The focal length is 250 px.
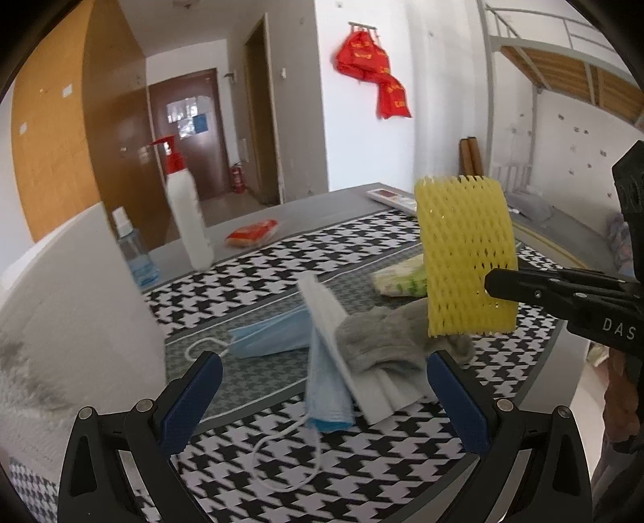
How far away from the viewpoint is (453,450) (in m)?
0.12

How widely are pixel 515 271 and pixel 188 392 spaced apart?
7.04 inches

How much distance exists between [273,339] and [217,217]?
281.2 centimetres

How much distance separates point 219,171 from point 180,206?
3567 millimetres

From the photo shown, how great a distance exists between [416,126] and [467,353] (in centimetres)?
175.2

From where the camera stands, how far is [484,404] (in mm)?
63

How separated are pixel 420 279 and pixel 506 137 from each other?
7.335 ft

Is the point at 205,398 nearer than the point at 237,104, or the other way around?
the point at 205,398

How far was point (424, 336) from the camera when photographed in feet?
0.61

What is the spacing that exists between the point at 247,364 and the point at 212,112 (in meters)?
3.77

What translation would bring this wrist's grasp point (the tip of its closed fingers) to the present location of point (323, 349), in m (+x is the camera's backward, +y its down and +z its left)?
(-0.035, 0.013, 0.000)

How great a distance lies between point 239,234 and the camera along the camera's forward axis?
0.37 meters

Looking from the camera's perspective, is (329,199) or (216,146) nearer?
(329,199)

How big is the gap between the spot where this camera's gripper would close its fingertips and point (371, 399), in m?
0.06

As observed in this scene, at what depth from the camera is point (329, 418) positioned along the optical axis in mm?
135

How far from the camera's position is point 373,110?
1.21 metres

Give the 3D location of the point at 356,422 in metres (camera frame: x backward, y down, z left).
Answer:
(-0.154, 0.101, -0.023)

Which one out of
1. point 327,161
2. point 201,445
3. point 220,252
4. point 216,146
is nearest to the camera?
point 201,445

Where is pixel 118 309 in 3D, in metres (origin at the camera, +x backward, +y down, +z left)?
(-0.137, 0.023, 0.153)

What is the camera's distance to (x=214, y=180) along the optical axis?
321.8 centimetres

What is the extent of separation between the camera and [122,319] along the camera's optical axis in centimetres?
14.0

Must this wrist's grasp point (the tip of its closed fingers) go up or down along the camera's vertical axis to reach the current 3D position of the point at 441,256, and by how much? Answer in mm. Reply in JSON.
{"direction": "up", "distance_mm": 50}

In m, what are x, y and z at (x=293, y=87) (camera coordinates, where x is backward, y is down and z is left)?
(-1.236, -1.239, 0.194)

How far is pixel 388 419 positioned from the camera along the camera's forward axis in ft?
0.50

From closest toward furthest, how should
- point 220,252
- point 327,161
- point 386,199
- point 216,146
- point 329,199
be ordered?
point 220,252, point 386,199, point 329,199, point 327,161, point 216,146

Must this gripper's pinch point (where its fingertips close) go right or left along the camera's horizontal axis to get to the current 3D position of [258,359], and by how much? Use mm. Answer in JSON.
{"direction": "left", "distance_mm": 57}

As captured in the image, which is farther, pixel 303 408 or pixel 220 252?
pixel 220 252
